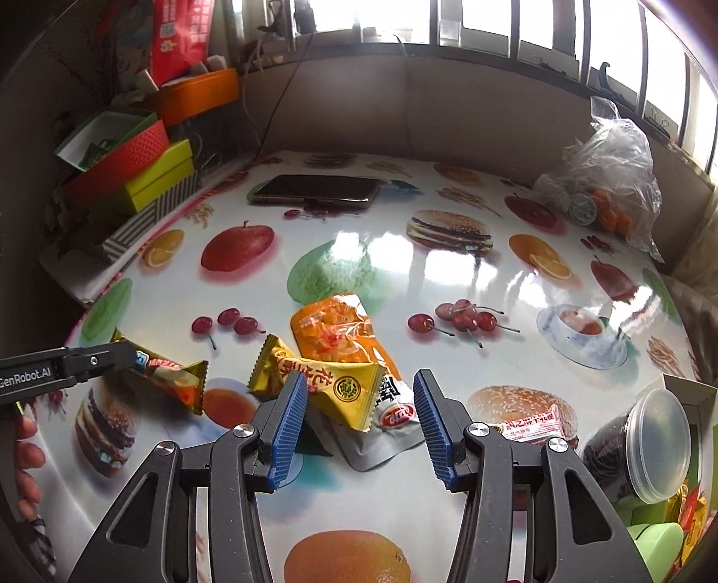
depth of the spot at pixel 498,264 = 23.9 cm
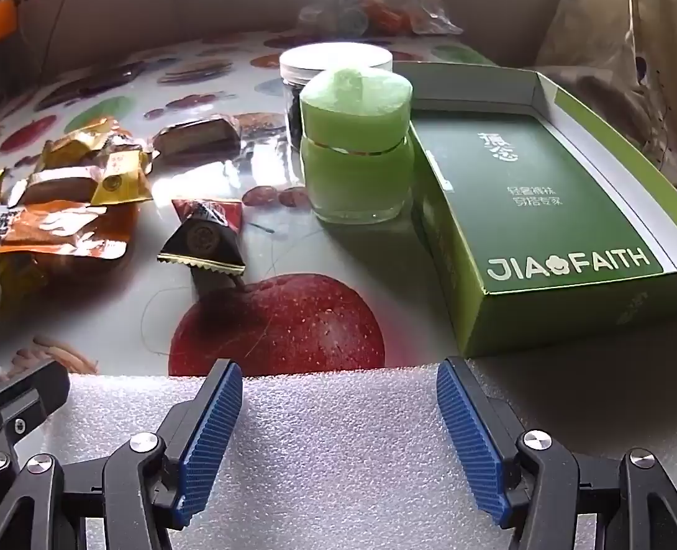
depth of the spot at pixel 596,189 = 20.5 cm
